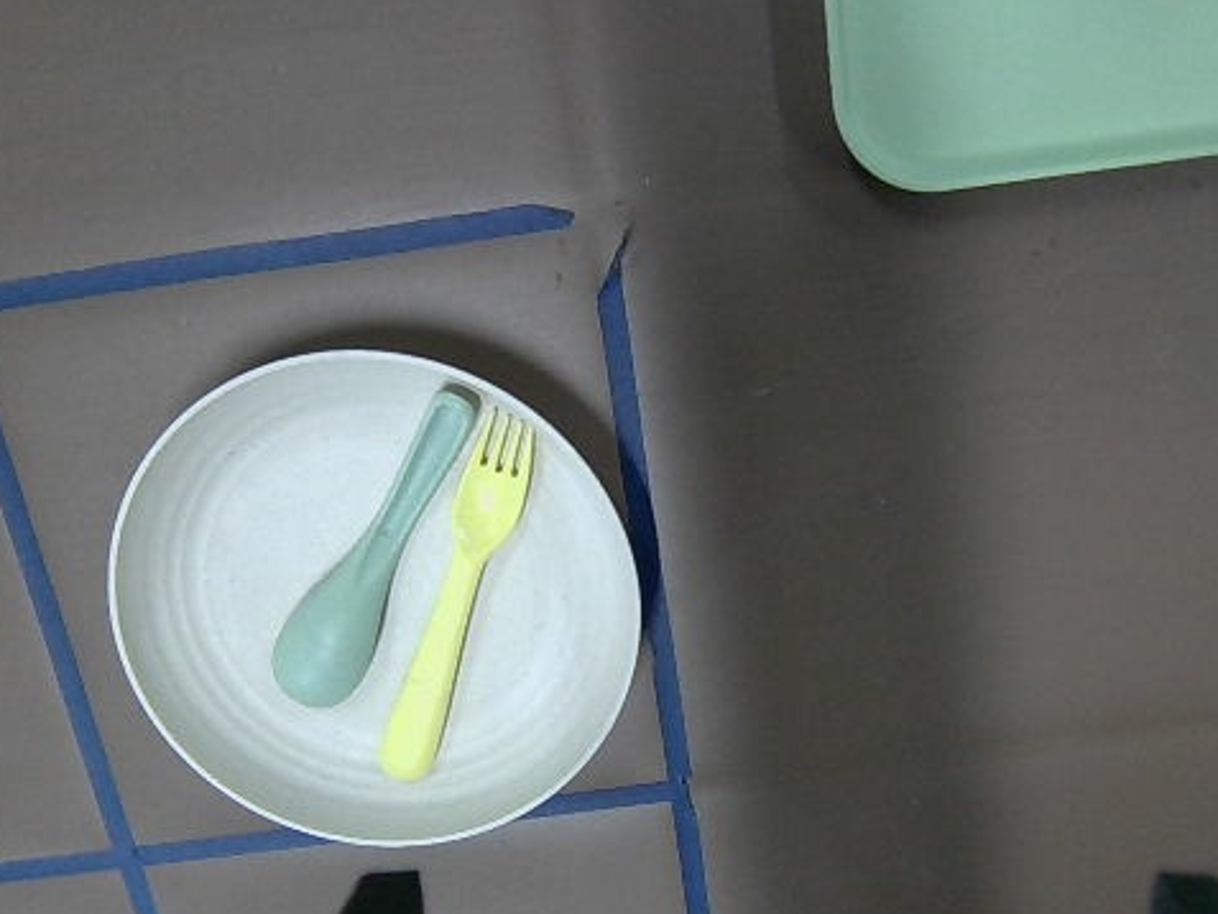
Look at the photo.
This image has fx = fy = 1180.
the off-white plate camera distance ... 46 cm.
depth at the grey-green spoon ... 47 cm.
est. distance the pale-yellow fork at [458, 593] to the off-white plate at [223, 568] ... 9 cm.
the off-white plate width, estimated ... 21 cm.
lens-to-pale-yellow fork distance ... 46 cm.
